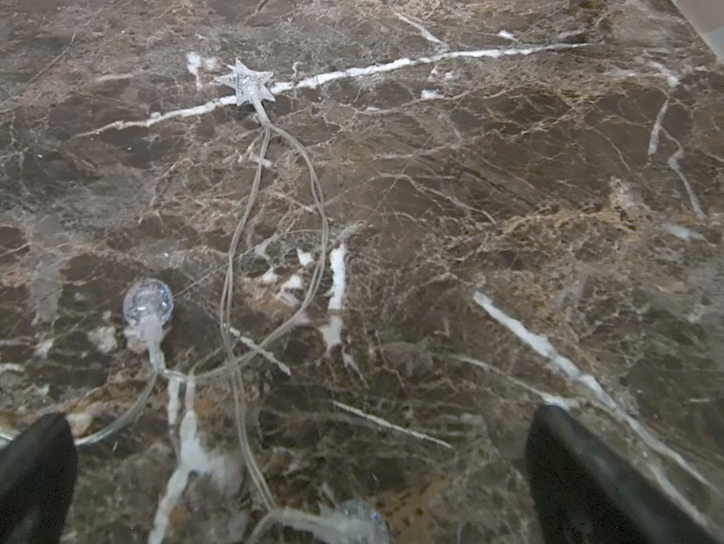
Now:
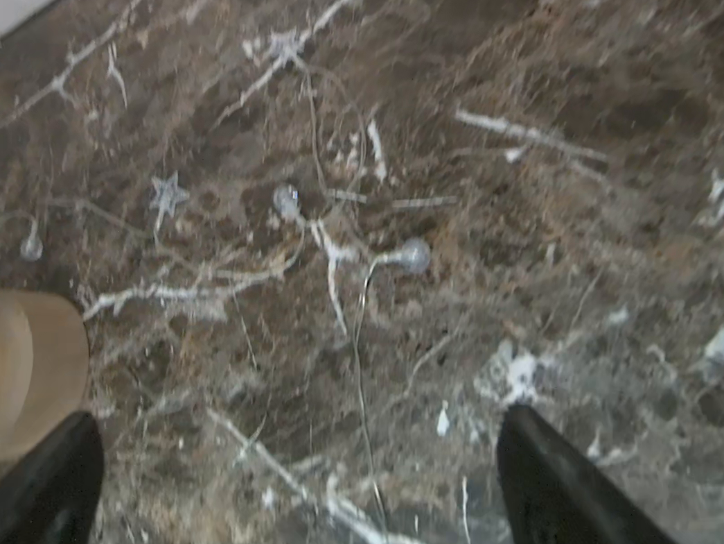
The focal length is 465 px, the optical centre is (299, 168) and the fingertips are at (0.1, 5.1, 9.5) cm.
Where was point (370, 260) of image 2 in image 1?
[260, 506]
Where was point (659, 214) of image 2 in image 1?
out of view
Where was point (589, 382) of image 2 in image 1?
out of view
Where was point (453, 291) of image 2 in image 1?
out of view
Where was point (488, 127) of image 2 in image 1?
[522, 340]
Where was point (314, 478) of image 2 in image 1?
out of view
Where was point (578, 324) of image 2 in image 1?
out of view
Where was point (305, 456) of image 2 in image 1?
out of view
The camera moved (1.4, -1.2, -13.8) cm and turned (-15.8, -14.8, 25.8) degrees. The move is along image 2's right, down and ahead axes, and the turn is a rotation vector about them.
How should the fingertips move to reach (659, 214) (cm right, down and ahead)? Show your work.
Match in image 1: out of view, so can't triangulate
Estimated depth ≈ 23.9 cm
Right of the camera ≈ 18.5 cm
Down from the camera ≈ 2.2 cm
Offset = (right, down, depth) − fingertips = (18.5, 2.2, 23.9) − (0.1, 5.1, 9.5) = (18.4, -2.9, 14.4) cm
Would the fingertips close on that exact spot? no
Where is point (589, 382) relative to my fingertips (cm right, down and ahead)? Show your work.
Match in image 1: out of view, so can't triangulate
Estimated depth ≈ 23.2 cm
Right of the camera ≈ 14.5 cm
Down from the camera ≈ 10.0 cm
Offset = (right, down, depth) − fingertips = (14.5, 10.0, 23.2) − (0.1, 5.1, 9.5) = (14.4, 4.9, 13.7) cm
Would the fingertips close on that exact spot? no
